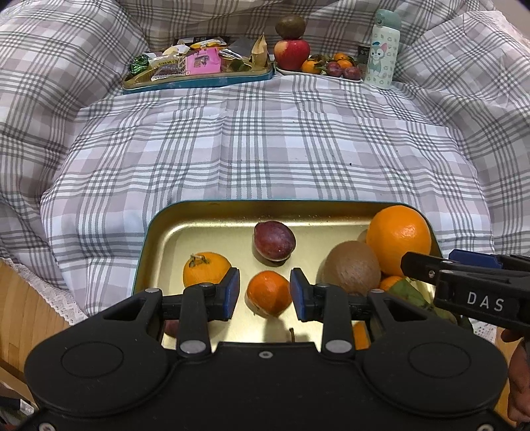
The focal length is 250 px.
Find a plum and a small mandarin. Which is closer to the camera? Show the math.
Plum: pixel (274, 240), depth ≈ 22.5 cm
Small mandarin: pixel (268, 293), depth ≈ 18.8 cm
Depths: 18.8 < 22.5
Closer: small mandarin
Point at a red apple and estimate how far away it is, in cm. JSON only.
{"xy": [291, 53], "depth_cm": 41.8}
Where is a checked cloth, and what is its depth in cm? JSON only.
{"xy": [265, 142], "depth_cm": 31.6}
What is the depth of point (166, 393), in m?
0.042
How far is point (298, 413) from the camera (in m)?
0.039
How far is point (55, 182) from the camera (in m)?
0.262
